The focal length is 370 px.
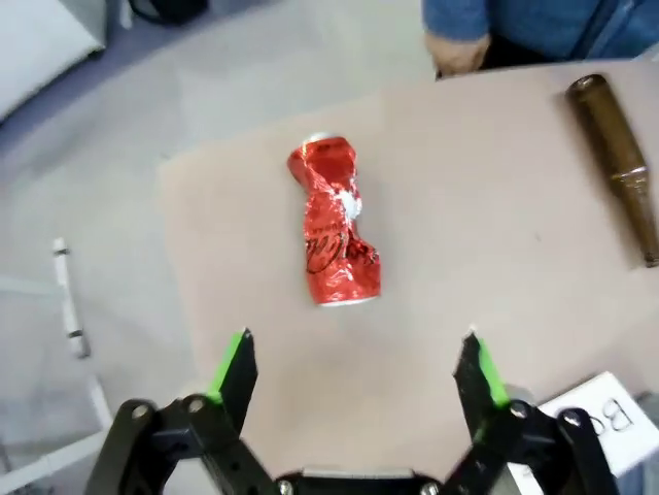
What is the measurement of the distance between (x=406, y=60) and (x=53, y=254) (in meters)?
1.683

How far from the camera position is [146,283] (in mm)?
1228

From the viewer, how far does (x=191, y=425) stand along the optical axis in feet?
0.297

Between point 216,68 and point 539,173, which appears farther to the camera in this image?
point 216,68

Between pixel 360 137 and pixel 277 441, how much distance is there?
0.890 ft

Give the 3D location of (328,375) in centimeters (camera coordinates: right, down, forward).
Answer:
(-0.6, 8.8, 29.1)

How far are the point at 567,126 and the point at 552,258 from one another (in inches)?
5.64

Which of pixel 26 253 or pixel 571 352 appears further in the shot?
pixel 26 253

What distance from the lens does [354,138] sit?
0.315 m

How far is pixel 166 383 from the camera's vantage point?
1.174 m

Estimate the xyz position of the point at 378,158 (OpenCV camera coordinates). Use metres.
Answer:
(0.036, -0.094, 0.312)

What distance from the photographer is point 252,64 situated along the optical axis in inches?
52.65

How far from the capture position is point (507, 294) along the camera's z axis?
29.4cm

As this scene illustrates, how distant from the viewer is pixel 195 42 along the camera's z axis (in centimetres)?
137.9

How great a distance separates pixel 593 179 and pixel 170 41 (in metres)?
1.781

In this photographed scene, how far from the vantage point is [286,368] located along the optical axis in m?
0.293
